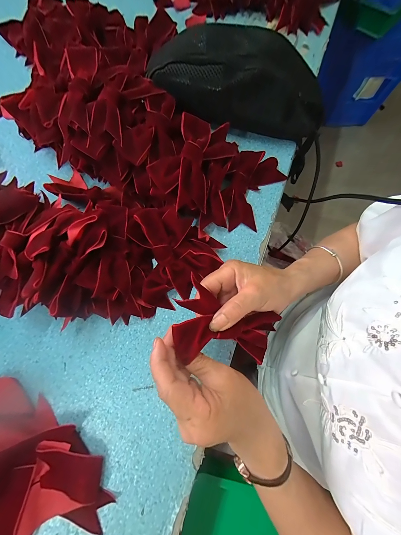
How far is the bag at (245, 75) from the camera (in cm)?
33.4
